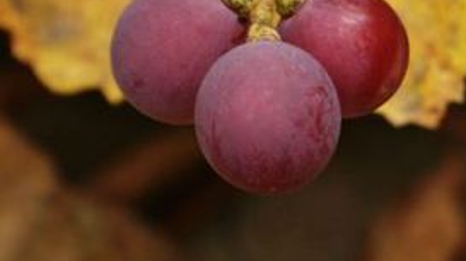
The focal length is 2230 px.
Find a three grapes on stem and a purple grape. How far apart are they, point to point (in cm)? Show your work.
Three grapes on stem: pixel (255, 38), depth ≈ 26.1 cm
Purple grape: pixel (267, 116), depth ≈ 25.1 cm
Difference across the image ≈ 0.9 cm
Depth difference = 26.1 - 25.1 = 1.0 cm
Distance = √(difference across the image² + depth difference²) = √(0.9² + 1.0²) = 1.3 cm
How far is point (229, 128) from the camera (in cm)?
25.2
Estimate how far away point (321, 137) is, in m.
0.256
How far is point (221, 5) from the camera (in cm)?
26.9
